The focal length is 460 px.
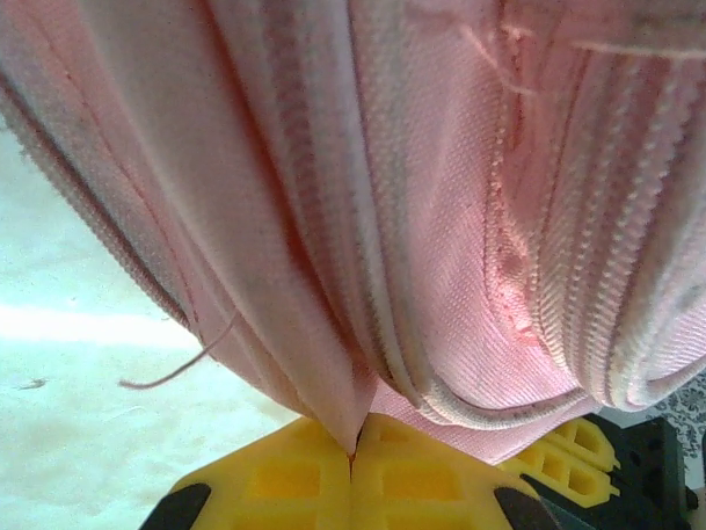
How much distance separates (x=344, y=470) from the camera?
0.221ft

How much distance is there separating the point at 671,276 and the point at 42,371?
163mm

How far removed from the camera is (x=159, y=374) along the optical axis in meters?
0.165

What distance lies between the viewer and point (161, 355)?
0.163 meters

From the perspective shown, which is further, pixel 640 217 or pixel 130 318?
pixel 130 318

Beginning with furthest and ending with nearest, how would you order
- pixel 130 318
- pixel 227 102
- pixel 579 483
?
pixel 579 483 > pixel 130 318 > pixel 227 102

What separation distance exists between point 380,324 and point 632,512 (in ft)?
0.603

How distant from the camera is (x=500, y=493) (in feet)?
0.201

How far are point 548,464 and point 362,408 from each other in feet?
0.520

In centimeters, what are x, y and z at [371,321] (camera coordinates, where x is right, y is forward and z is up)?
(0.3, 6.8, -0.8)

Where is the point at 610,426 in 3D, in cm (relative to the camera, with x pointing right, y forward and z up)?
(12.1, 21.3, -7.6)

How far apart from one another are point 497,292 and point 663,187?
31 millimetres

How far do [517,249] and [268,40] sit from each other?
2.05 inches

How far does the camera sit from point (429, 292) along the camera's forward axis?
0.073 m

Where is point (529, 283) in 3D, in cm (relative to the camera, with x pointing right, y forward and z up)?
(3.1, 8.0, -0.3)

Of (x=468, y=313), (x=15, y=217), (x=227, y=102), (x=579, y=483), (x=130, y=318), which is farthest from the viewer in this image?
(x=579, y=483)

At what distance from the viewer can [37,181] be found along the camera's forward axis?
0.118m

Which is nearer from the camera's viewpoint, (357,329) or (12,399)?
(357,329)

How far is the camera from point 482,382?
89 millimetres

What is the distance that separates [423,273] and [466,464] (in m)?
0.030

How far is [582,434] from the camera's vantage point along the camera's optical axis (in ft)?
0.673

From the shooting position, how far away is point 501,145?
2.83 inches

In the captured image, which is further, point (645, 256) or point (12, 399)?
point (12, 399)
